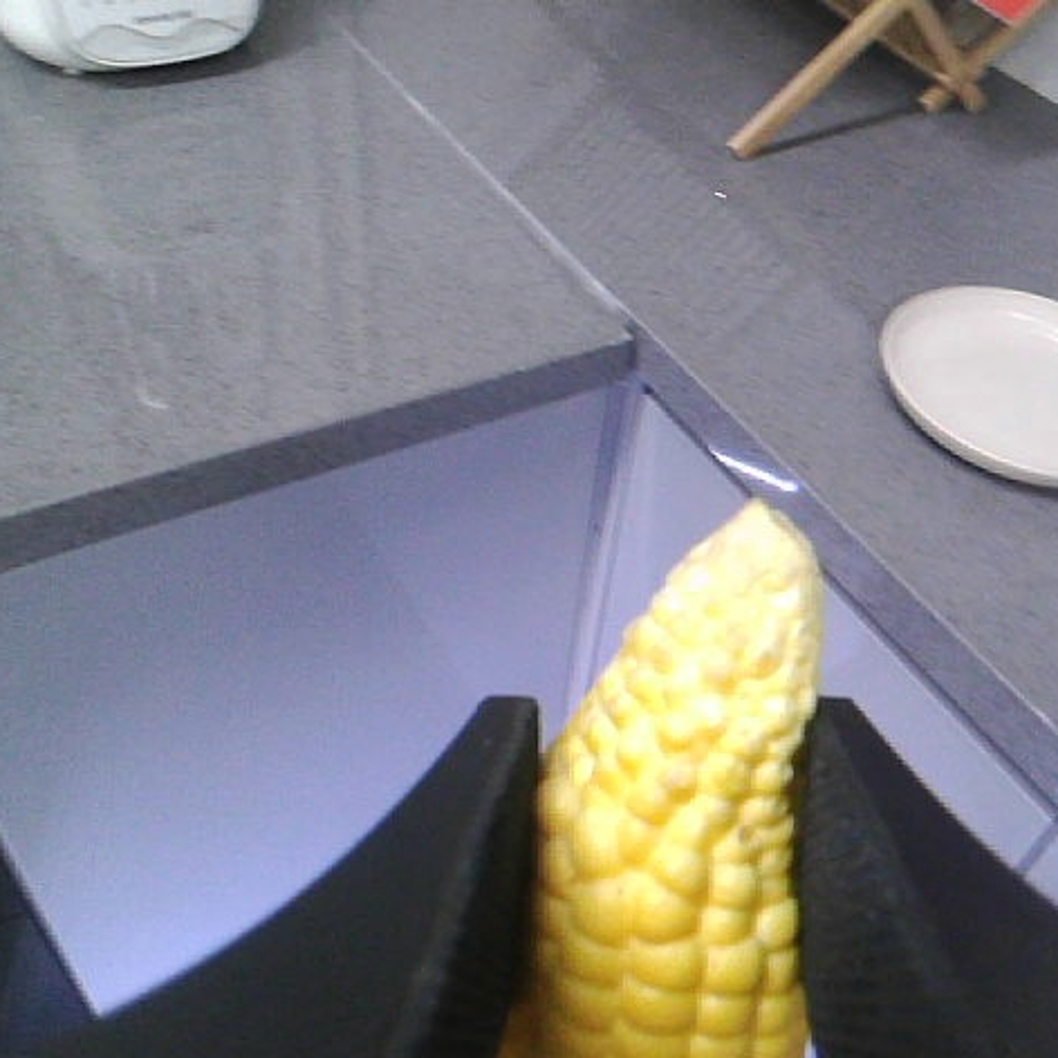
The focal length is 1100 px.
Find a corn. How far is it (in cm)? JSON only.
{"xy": [664, 906], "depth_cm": 9.4}
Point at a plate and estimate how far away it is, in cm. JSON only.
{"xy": [1014, 379], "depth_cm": 77.3}
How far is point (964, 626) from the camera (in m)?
0.615
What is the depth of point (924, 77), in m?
1.134
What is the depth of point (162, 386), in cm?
65.7
